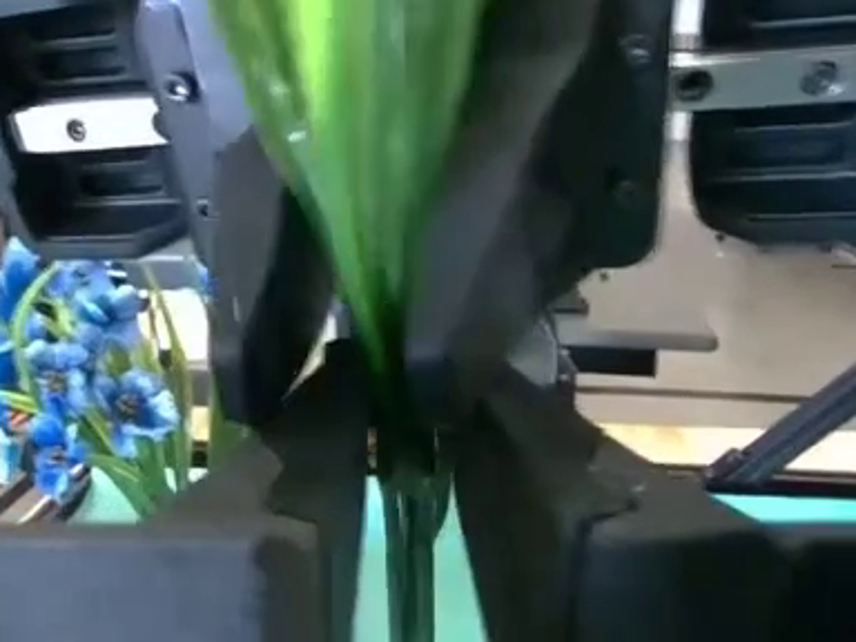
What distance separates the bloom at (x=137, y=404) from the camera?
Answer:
265 millimetres
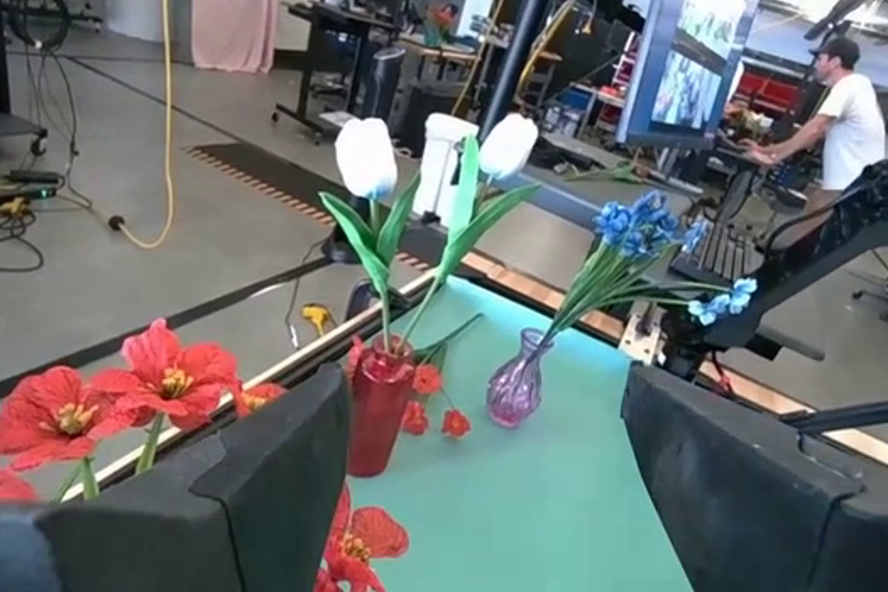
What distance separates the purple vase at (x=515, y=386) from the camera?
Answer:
596 millimetres
